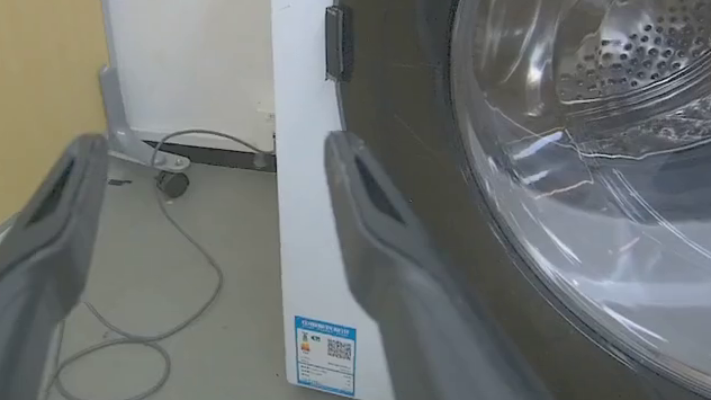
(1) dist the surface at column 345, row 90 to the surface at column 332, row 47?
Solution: 3.8 cm
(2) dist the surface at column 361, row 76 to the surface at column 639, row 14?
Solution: 22.0 cm
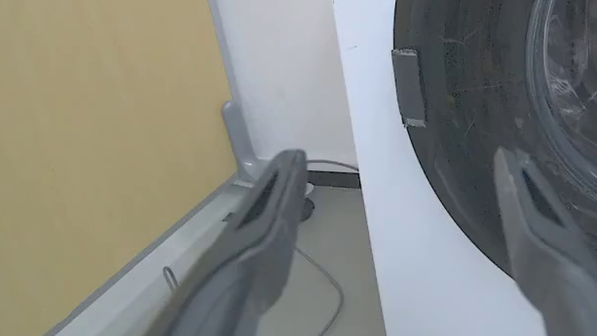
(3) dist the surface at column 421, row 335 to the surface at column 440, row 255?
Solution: 12.4 cm
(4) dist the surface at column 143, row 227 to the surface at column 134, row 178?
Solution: 9.8 cm
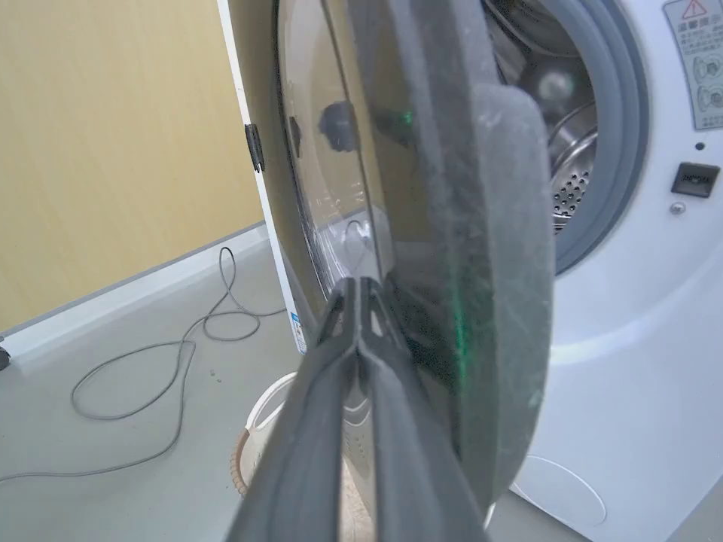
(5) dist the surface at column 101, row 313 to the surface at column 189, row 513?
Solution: 68.1 cm
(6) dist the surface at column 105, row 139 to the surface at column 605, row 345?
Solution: 105.8 cm
